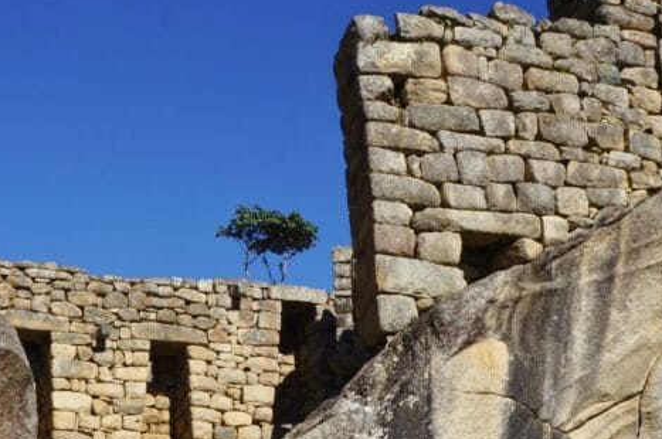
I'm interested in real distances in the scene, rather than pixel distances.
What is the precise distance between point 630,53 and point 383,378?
10.5 ft

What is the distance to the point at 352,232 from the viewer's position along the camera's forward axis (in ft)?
25.2

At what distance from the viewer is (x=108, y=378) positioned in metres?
11.6

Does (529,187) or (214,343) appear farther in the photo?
(214,343)

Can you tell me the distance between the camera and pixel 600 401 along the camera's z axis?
23.1 ft

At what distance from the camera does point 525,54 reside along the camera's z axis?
809cm

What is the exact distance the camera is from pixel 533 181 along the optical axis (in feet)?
25.6

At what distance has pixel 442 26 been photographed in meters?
7.94

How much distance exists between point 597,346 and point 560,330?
25 cm

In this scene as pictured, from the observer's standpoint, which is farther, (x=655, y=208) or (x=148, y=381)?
(x=148, y=381)

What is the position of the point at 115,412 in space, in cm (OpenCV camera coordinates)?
(-210, 189, 1147)

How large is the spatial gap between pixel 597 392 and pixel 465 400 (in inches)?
35.3

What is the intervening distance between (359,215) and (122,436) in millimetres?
4921

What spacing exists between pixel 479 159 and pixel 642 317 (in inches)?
54.4

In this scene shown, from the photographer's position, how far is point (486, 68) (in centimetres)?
796

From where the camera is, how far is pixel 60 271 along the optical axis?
11757 millimetres

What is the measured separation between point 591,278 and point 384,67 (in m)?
1.82

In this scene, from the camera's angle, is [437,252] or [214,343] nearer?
[437,252]

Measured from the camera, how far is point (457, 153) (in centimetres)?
766

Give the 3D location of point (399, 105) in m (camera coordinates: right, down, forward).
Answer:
(0.42, -0.71, 7.69)

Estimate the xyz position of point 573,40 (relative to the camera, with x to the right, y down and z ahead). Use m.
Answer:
(1.59, -1.18, 8.29)
